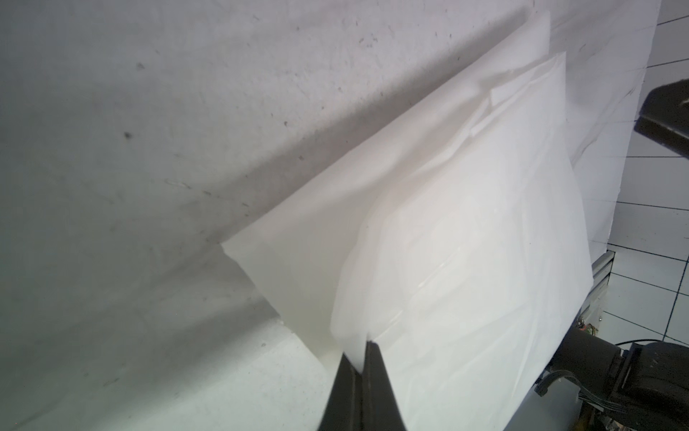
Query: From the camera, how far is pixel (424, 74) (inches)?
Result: 5.0
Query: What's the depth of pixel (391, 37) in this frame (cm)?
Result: 11.4
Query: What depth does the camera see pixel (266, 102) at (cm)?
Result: 9.1
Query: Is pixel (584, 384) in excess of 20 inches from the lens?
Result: no
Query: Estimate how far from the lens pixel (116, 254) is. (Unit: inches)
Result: 3.0
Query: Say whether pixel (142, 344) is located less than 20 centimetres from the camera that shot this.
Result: yes
